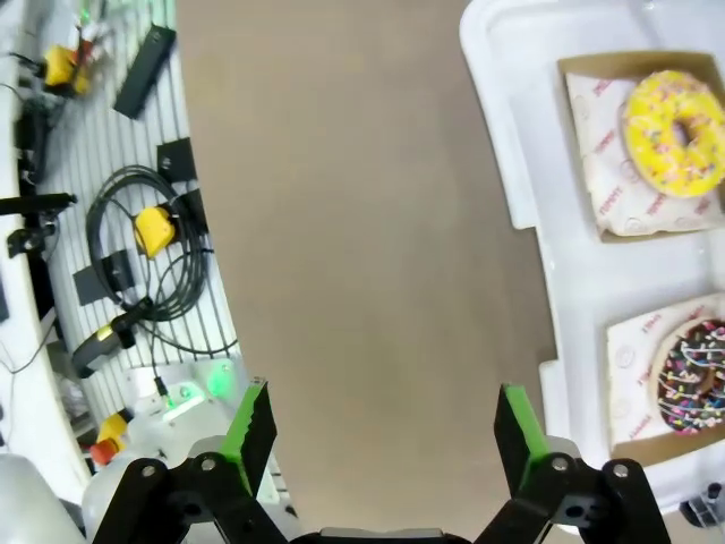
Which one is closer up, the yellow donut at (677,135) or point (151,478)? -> Point (151,478).
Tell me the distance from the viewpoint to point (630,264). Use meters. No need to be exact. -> It's 0.26 m away.
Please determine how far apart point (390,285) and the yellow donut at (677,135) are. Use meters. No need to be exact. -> That's roughly 0.25 m.
